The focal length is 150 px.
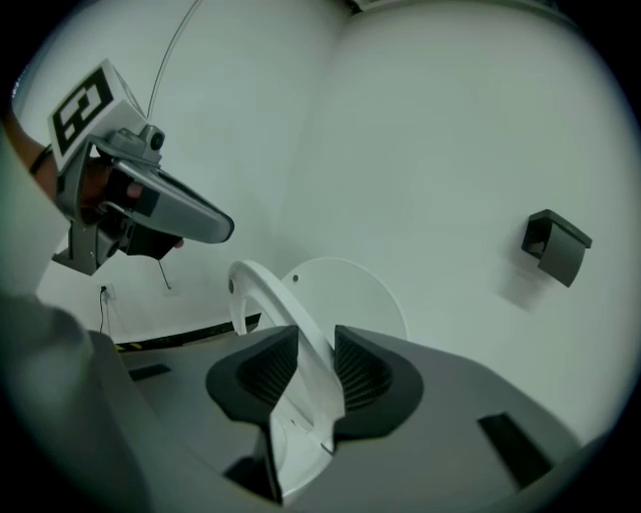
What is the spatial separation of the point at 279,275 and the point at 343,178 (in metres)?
0.644

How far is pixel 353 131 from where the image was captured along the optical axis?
53.7 centimetres

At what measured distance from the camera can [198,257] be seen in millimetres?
629

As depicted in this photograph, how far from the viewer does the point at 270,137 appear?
2.070ft

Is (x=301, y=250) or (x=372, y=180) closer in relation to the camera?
(x=372, y=180)

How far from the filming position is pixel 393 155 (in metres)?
0.447

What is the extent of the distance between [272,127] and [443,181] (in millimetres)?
781

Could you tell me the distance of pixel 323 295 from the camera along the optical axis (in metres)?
0.314

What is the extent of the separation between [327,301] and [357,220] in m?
0.366

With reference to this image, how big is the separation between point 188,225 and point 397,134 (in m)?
0.648

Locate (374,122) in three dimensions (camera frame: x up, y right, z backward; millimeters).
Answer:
(527, 217, -471)

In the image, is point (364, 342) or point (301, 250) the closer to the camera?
point (364, 342)

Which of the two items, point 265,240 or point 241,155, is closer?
point 241,155

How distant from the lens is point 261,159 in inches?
25.86

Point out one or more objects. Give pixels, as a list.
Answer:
- small black boxy fitting [557,245]
- toilet seat [276,308]

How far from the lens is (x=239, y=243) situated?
766mm

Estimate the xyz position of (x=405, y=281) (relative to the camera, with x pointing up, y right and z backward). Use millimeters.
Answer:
(-87, 282, -457)

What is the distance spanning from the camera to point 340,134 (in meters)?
0.581
